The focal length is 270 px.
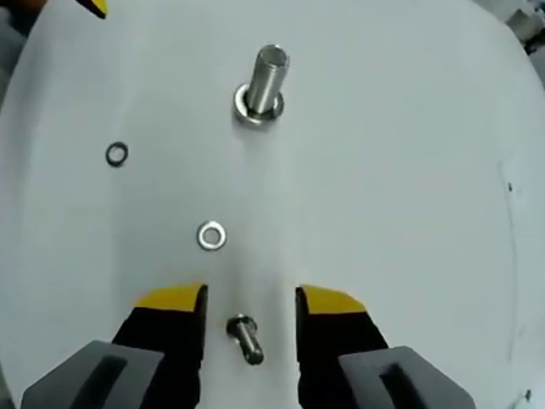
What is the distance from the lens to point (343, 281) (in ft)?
0.613

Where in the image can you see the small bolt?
(245, 338)

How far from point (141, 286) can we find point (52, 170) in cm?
11.0

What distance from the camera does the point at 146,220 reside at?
0.537ft

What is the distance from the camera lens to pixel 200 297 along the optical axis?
9.8cm

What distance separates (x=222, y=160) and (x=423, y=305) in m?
0.208

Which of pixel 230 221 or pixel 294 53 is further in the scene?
pixel 294 53

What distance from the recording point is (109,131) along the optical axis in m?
0.167

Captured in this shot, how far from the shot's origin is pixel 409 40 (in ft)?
0.875

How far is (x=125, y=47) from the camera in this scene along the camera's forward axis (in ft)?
0.595

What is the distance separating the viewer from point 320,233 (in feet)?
0.620

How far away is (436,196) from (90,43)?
0.356m

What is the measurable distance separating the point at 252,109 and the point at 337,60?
116 millimetres

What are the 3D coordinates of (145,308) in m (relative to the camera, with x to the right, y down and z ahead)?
(-0.044, 0.039, 0.085)

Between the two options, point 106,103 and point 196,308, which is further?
point 106,103

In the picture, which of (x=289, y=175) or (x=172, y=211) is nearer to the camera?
(x=172, y=211)

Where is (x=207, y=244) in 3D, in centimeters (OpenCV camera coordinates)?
(-4.1, 2.6, 17.0)

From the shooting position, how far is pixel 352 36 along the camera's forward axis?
240 millimetres
